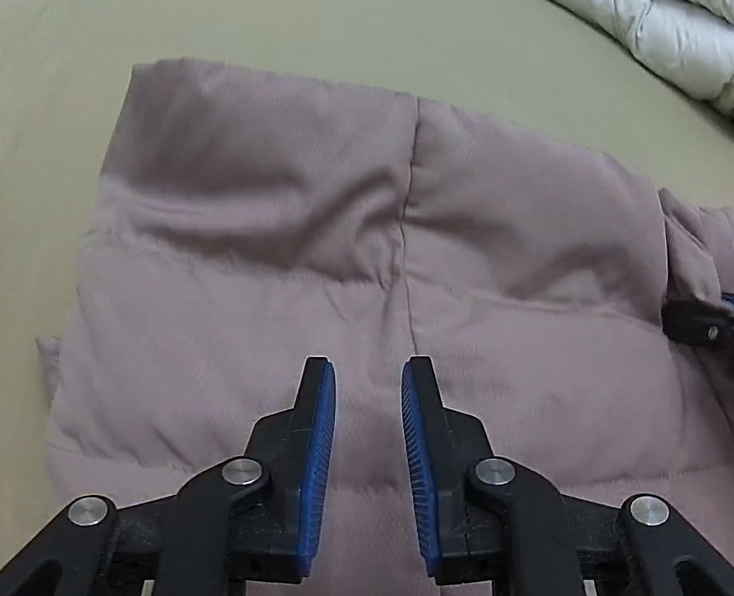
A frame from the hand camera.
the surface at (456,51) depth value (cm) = 50.3
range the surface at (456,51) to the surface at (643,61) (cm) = 42.9
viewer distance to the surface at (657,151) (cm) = 50.3
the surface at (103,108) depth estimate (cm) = 32.6
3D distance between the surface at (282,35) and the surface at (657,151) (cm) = 43.3
